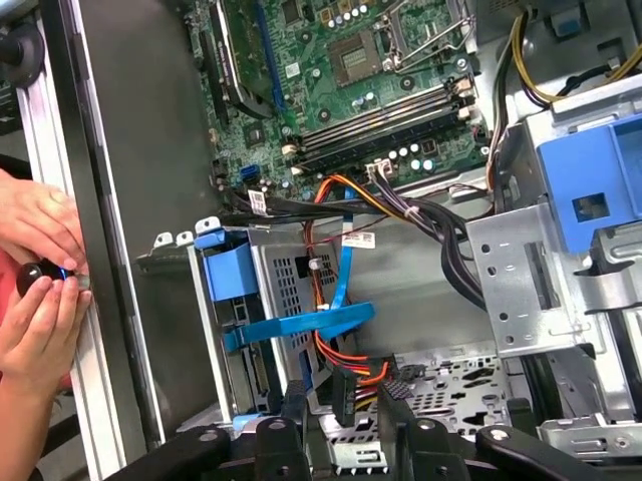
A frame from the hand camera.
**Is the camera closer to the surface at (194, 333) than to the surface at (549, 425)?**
No

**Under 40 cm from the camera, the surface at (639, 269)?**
Yes

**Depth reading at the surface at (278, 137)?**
It's 37.2 cm away.

